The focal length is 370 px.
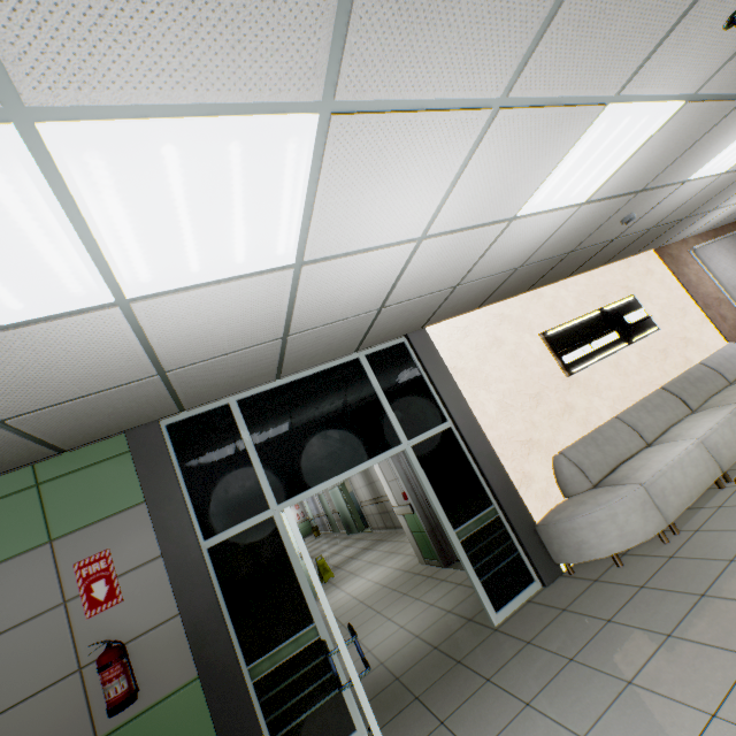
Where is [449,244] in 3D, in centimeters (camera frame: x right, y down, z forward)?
(68, -103, 308)

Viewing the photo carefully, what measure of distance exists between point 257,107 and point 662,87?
2.76 metres

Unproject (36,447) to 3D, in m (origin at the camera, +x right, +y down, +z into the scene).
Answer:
(-2.68, 0.65, 2.97)

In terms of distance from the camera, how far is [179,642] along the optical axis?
9.98 ft

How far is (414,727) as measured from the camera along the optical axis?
2.97 metres

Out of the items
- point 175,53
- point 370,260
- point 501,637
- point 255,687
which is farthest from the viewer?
point 501,637

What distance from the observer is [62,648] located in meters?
2.84

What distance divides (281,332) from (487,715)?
3320mm

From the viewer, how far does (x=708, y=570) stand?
9.98 ft

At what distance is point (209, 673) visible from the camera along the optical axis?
2996 millimetres

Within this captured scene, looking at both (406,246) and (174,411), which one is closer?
(406,246)

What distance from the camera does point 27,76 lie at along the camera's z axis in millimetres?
1012

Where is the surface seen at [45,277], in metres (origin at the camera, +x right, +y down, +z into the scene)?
(-1.41, -0.39, 1.61)

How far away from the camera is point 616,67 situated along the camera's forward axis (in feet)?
6.78

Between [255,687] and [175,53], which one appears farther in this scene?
[255,687]

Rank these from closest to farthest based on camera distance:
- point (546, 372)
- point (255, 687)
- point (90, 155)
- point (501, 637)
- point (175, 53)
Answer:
point (175, 53), point (90, 155), point (255, 687), point (501, 637), point (546, 372)

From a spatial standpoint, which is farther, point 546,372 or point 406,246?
point 546,372

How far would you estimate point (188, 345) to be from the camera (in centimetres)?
263

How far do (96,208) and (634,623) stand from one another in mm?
4345

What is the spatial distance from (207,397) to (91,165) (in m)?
2.66

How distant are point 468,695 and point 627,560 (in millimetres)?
2096

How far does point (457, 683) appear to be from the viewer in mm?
3225

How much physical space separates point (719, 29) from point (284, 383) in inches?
167
